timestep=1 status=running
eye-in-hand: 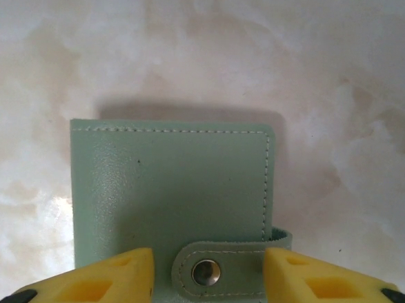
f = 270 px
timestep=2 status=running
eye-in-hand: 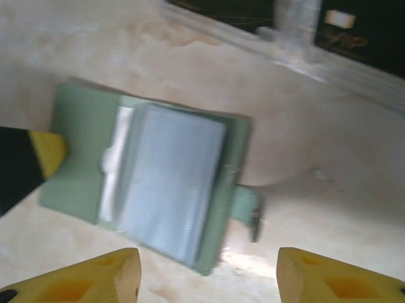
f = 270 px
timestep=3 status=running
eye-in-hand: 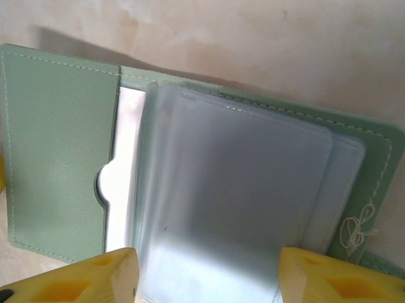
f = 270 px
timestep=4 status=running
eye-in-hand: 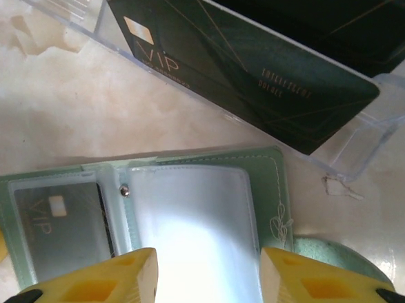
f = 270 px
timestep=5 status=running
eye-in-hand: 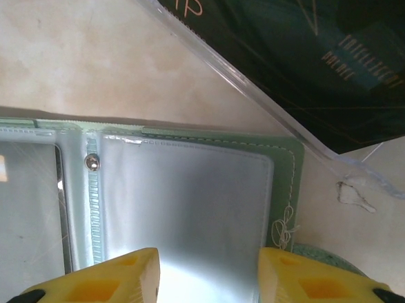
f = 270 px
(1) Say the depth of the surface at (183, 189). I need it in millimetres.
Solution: Approx. 101 millimeters
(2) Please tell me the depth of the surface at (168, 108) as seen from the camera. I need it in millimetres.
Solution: Approx. 101 millimeters
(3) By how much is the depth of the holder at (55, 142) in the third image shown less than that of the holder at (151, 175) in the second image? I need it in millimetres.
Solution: 75 millimeters
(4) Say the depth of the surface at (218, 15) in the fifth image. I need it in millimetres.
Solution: Approx. 72 millimeters
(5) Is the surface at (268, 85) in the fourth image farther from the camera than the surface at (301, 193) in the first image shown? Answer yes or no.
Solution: No
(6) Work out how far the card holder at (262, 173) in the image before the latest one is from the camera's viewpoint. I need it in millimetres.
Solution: Approx. 111 millimeters
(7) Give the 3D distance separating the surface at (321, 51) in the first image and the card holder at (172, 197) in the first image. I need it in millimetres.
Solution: Approx. 86 millimeters
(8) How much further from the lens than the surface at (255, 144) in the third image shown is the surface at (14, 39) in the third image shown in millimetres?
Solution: Approx. 54 millimeters
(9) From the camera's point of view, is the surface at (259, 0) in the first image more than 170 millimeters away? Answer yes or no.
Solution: No
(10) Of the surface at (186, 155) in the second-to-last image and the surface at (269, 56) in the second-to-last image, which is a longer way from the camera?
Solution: The surface at (186, 155) in the second-to-last image
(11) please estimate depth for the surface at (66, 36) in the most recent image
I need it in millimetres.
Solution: Approx. 102 millimeters
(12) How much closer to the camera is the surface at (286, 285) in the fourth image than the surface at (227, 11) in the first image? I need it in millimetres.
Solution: 48 millimeters
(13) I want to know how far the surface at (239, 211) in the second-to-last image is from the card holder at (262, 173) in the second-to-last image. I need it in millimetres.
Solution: Approx. 19 millimeters
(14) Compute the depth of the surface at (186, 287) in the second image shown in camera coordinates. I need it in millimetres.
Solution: Approx. 188 millimeters
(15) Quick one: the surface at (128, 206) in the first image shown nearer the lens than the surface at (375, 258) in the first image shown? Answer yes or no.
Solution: Yes
